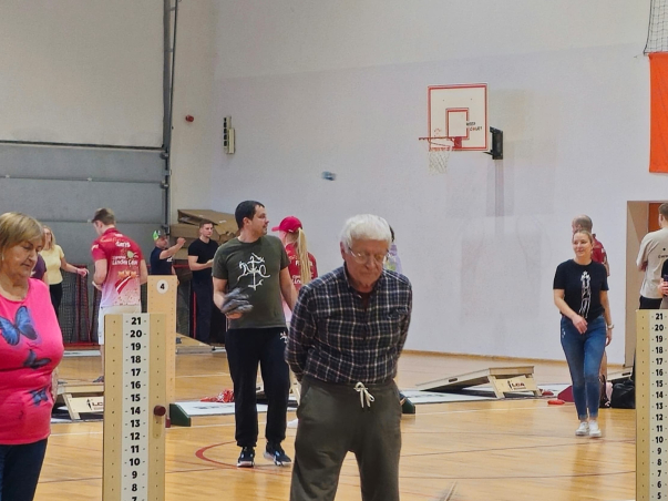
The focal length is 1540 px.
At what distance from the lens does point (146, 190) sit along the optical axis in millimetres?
25323

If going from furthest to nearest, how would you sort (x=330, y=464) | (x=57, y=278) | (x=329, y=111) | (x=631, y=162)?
(x=329, y=111)
(x=631, y=162)
(x=57, y=278)
(x=330, y=464)

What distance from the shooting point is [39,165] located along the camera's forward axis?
24.3 m

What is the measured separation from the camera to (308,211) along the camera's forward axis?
80.1 ft

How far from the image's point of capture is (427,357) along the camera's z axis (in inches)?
876

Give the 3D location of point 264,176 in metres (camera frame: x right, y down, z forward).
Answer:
(-1.13, -1.19, 25.17)

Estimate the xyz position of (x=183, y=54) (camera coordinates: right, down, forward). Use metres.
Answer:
(-2.47, -3.21, 25.70)

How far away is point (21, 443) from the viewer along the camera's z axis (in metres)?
5.17

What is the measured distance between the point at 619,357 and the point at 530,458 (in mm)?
8975

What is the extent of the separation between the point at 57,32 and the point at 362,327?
2019 cm

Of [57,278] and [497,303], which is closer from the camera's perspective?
[57,278]

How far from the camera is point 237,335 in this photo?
10.6 meters

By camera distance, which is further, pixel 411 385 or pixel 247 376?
pixel 411 385

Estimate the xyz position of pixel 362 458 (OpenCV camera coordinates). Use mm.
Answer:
(99, 719, 5301)

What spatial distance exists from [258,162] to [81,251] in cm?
318

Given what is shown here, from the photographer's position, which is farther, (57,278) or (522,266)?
(522,266)

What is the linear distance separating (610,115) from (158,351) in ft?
49.4

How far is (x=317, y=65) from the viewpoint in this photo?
79.5ft

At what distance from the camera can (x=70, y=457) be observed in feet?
37.2

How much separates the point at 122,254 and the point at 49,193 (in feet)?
32.4

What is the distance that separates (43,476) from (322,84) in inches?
574

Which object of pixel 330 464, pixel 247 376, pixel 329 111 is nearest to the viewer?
pixel 330 464

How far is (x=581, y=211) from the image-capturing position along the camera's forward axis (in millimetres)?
20346
